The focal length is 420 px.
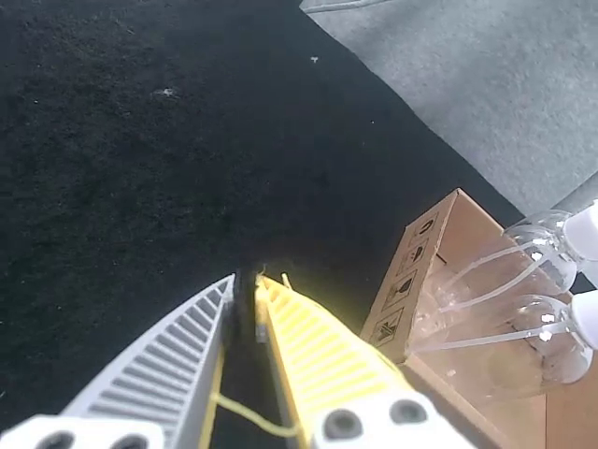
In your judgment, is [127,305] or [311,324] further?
[127,305]

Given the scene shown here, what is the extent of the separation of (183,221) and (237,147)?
0.240 feet

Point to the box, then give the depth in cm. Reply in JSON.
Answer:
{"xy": [420, 271], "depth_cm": 24.1}

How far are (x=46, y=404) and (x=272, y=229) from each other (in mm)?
141

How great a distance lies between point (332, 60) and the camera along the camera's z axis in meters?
0.403

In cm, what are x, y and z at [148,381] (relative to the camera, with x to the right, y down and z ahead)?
(-3.0, 3.4, 9.0)

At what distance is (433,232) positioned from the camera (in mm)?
272

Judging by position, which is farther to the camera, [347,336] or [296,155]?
[296,155]

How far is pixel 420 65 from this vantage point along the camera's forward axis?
18.30 inches

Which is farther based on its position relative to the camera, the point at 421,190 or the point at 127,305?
the point at 421,190

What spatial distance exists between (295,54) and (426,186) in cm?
16.3

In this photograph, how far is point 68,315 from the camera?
17.3 centimetres

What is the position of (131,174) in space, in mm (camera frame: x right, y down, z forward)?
(-82, -25, 223)

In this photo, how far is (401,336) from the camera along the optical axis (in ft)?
0.664

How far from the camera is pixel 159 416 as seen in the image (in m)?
0.082

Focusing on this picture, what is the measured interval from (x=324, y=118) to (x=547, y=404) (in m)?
0.268

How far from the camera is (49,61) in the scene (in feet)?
0.763

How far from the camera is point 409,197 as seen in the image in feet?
1.148
